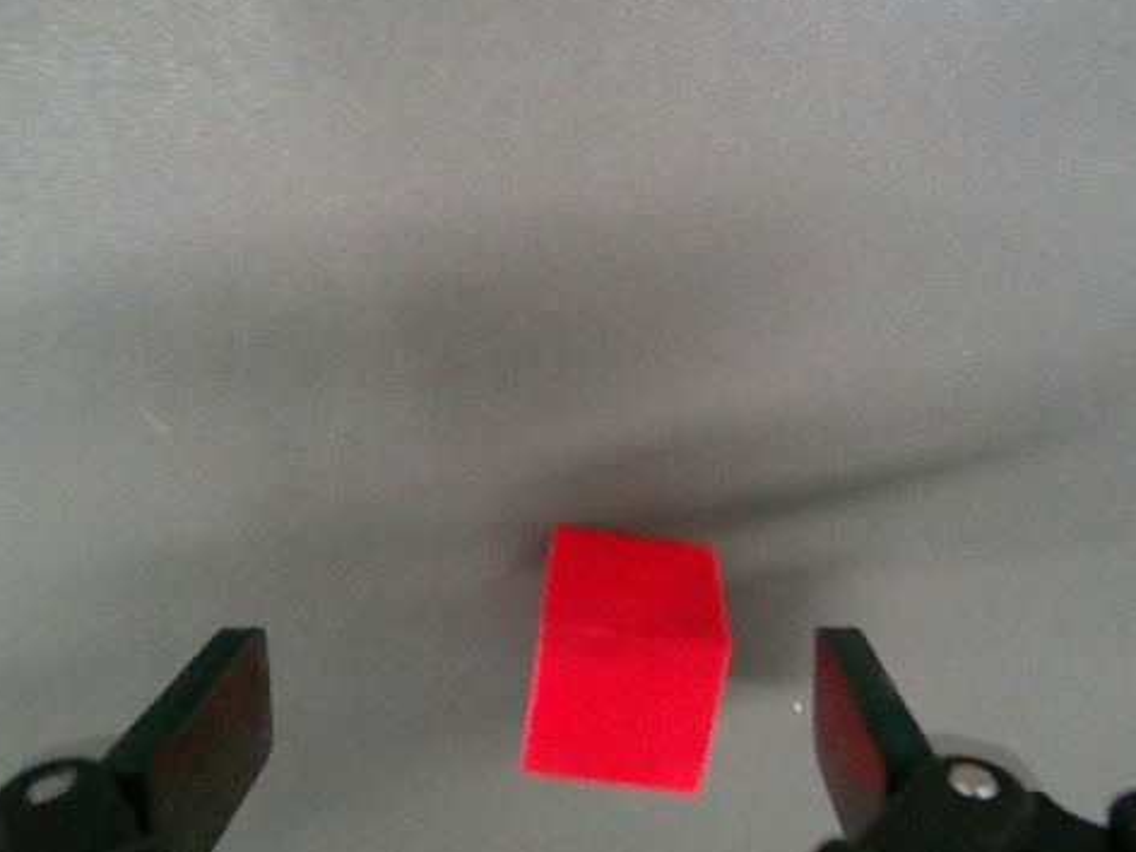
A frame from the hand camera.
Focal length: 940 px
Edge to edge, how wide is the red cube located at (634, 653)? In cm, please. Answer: 3.4 cm
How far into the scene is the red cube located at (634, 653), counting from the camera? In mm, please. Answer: 167 mm
